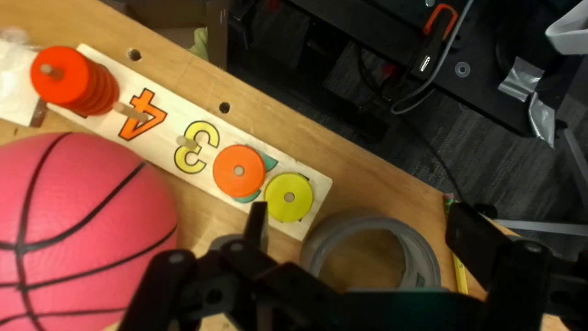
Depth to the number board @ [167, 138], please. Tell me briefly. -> About 25.1 cm.
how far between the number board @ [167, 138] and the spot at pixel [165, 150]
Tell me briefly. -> Best guess: 0.9 cm.
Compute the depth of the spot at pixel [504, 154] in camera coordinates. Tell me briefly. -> Roughly 121.3 cm from the viewpoint.
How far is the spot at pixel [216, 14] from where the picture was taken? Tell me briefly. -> 90.2 cm from the camera.
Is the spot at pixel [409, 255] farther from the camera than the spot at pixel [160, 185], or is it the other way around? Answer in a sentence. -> The spot at pixel [409, 255] is further away.
